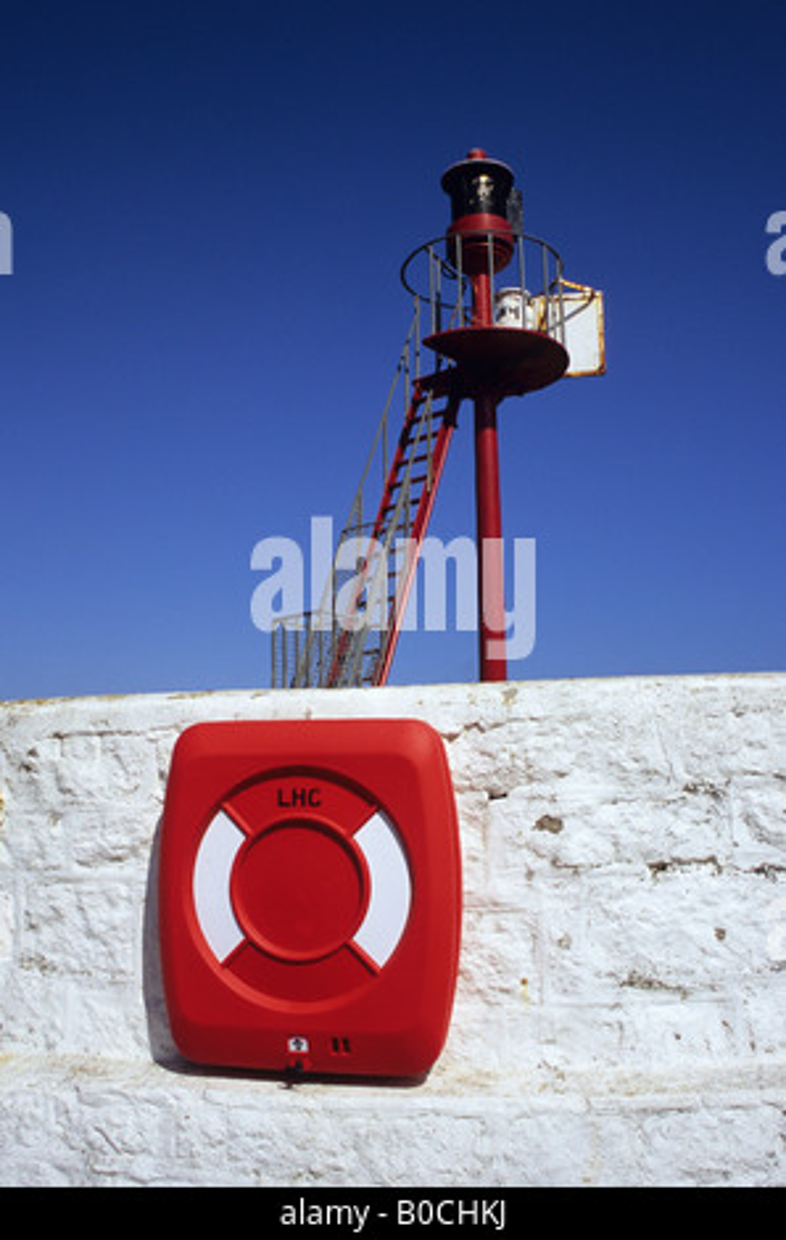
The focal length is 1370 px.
(1) Hey, how wide's the red lifebuoy box? Measure in m. Round it.
Solution: 0.7
(2) Please report the distance between the lens and the red lifebuoy box. Measure in m. Round it.
Solution: 3.1
